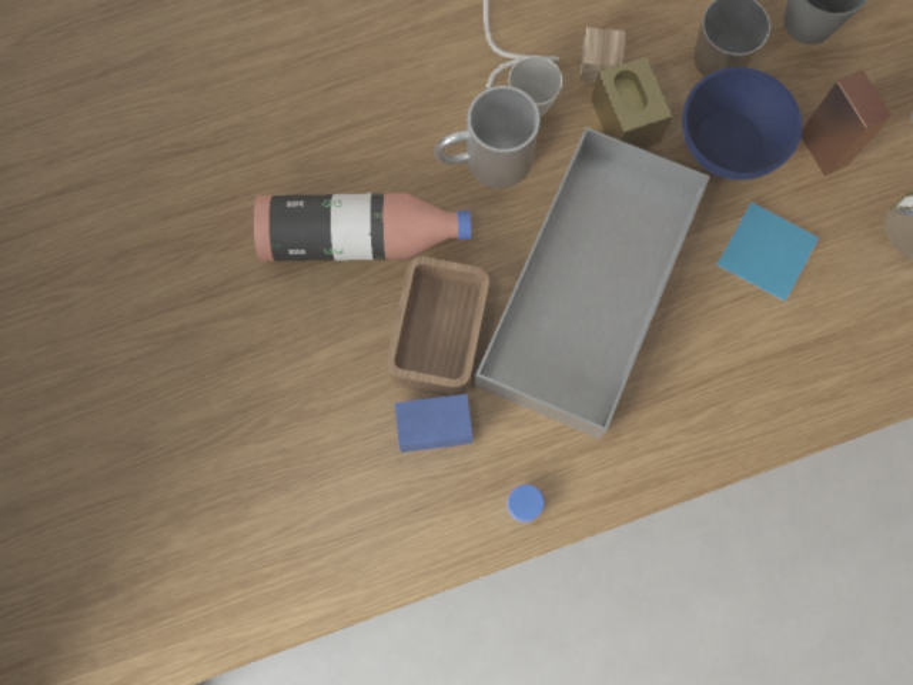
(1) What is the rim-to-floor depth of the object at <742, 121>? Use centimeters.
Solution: 5
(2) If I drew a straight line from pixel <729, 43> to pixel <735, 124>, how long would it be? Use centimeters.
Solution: 10
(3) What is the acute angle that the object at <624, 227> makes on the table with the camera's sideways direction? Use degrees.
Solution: 66
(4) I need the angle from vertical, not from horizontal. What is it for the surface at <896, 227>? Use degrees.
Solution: 0
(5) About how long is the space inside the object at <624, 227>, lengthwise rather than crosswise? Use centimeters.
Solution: 28
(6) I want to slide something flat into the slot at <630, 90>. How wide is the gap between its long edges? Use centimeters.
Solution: 3
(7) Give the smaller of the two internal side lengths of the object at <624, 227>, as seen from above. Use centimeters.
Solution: 13
